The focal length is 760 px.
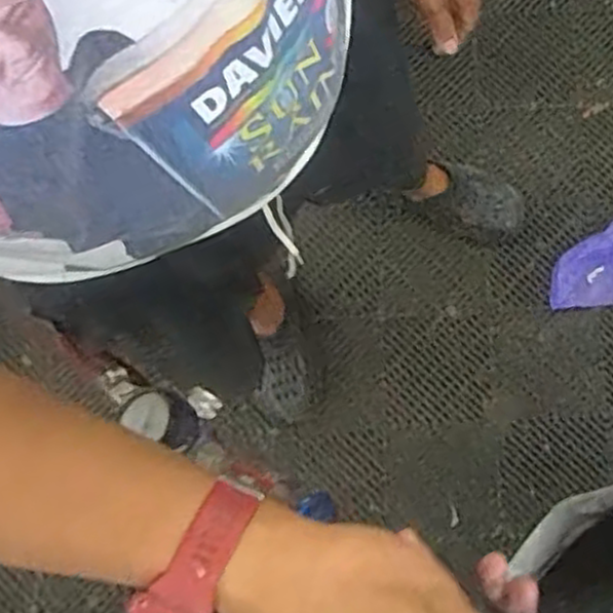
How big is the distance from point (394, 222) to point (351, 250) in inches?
3.75

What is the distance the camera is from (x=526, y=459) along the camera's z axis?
52.19 inches

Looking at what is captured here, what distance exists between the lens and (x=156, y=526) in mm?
344

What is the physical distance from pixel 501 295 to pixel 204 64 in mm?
1108

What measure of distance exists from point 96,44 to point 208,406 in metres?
0.23

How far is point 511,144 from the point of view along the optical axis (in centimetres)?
145.0

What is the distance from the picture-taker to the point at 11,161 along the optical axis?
12.83 inches

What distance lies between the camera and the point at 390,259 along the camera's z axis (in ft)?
4.67

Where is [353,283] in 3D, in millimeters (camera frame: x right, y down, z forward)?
(97, -45, 1427)

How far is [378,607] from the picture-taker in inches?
12.61

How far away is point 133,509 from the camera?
0.34 m

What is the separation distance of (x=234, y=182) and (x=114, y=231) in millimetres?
72

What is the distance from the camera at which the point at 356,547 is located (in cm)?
33.6

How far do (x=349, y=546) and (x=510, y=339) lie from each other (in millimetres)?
1098

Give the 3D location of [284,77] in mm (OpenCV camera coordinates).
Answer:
(-9, -122, 409)

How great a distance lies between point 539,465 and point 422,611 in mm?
1079

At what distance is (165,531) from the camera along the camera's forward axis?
344 mm

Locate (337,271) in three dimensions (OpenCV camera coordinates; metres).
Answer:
(0.066, -0.068, 1.428)
